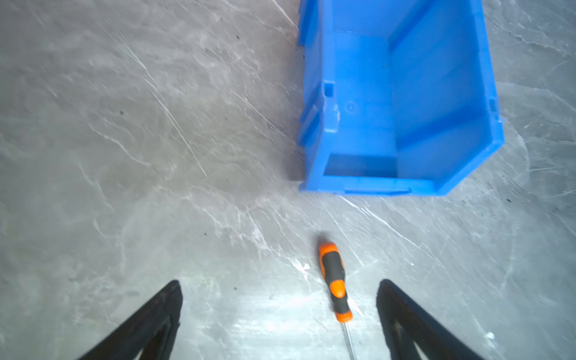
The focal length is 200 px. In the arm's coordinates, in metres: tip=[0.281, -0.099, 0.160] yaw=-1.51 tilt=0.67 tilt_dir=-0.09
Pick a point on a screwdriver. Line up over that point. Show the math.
Screwdriver: pixel (331, 260)
Going straight down, the gripper lands at: (267, 248)
Error right in the image ≈ 0.070 m
Error up in the image ≈ -0.011 m
Image right, in the arm's axes = (cos(yaw), sin(yaw)) = (cos(-1.51), sin(-1.51)) = (0.061, -0.998)
Image up, in the arm's axes = (-sin(yaw), cos(yaw)) = (0.998, 0.061)
Move = error right × image right + error up × image up = 0.070 × (0.061, -0.998) + (-0.011) × (0.998, 0.061) = (-0.007, -0.071) m
New position = tip + move = (0.281, -0.099) + (-0.007, -0.071) = (0.274, -0.170) m
Distance to move = √((-0.007)² + (-0.071)²) = 0.071 m
Lined up to begin with (within 0.02 m)? 0.071 ≥ 0.02, so no
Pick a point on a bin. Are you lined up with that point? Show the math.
Bin: pixel (400, 125)
Going straight down, the gripper lands at: (267, 248)
Error right in the image ≈ 0.178 m
Error up in the image ≈ 0.147 m
Image right, in the arm's axes = (cos(yaw), sin(yaw)) = (cos(-1.51), sin(-1.51)) = (0.061, -0.998)
Image up, in the arm's axes = (-sin(yaw), cos(yaw)) = (0.998, 0.061)
Move = error right × image right + error up × image up = 0.178 × (0.061, -0.998) + 0.147 × (0.998, 0.061) = (0.158, -0.169) m
New position = tip + move = (0.281, -0.099) + (0.158, -0.169) = (0.439, -0.268) m
Distance to move = √(0.158² + (-0.169)²) = 0.231 m
Lined up (within 0.02 m)? 0.231 ≥ 0.02, so no
